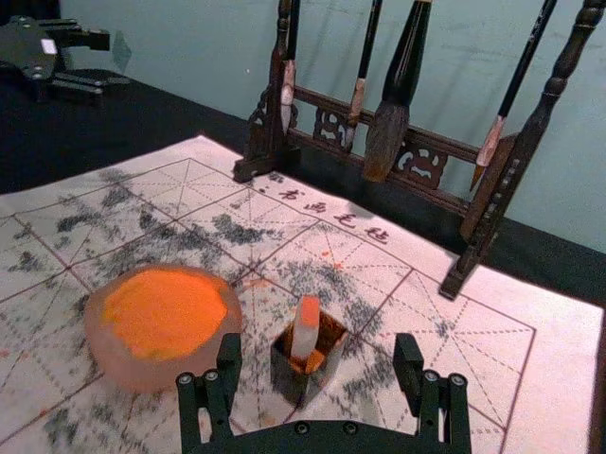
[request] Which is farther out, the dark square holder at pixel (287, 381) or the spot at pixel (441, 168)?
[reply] the spot at pixel (441, 168)
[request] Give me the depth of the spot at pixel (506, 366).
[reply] about 0.251 meters
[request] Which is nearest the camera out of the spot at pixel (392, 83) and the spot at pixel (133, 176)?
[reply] the spot at pixel (392, 83)
